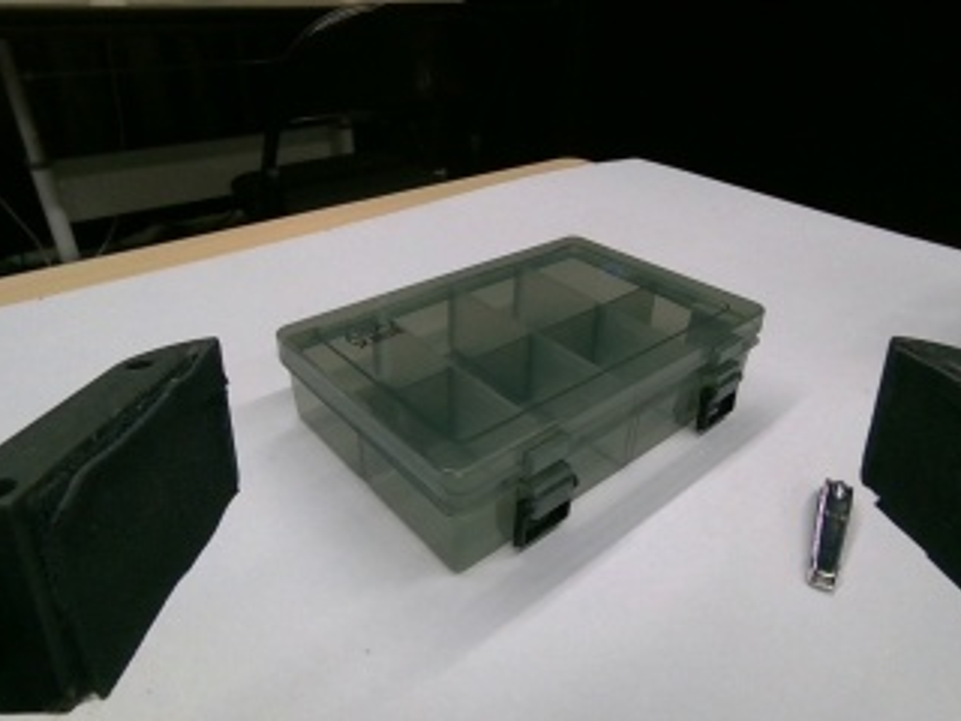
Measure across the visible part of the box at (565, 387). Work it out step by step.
True size ~ 20.4 cm
Endpoints: (344, 457), (759, 327)
Size in pixels = sqrt((759 - 344)**2 + (457 - 327)**2) = 435 px
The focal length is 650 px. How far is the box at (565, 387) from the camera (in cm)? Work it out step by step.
Distance = focal length * true size / size in pixels = 650 * 20.4 / 435 = 30.5 cm
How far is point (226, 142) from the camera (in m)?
1.678
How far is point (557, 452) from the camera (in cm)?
23.8
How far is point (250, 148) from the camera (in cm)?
172.3
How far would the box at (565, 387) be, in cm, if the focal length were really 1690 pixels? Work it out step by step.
Distance = focal length * true size / size in pixels = 1690 * 20.4 / 435 = 79.3 cm
